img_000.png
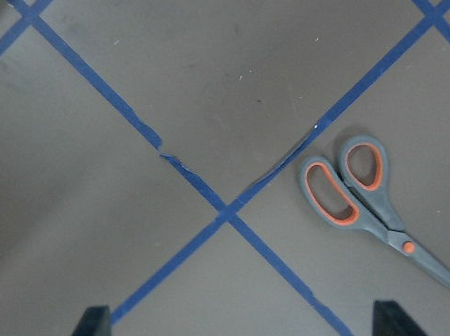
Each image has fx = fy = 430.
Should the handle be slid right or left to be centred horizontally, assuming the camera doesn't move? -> left
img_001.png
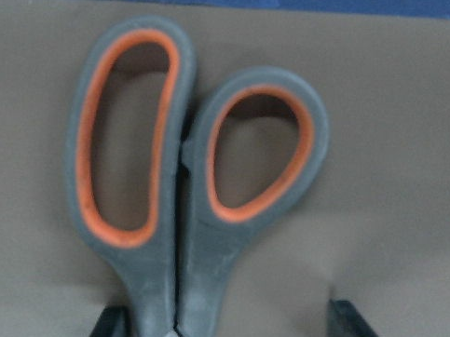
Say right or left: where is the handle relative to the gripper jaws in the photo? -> left
